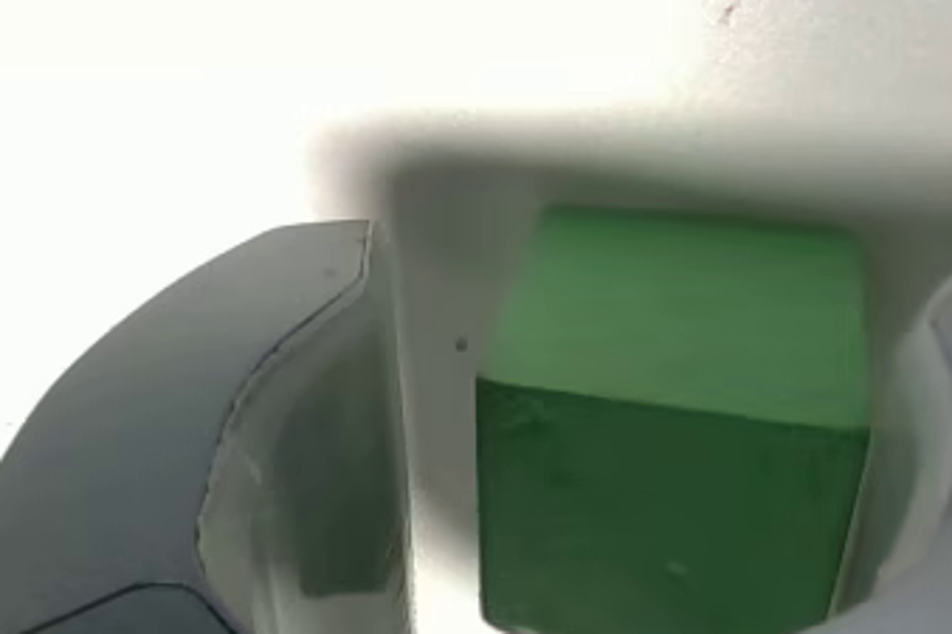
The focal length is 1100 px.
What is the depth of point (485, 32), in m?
0.135
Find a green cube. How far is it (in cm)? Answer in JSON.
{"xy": [671, 390], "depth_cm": 11.0}
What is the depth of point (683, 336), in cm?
11.7
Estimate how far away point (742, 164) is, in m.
0.135
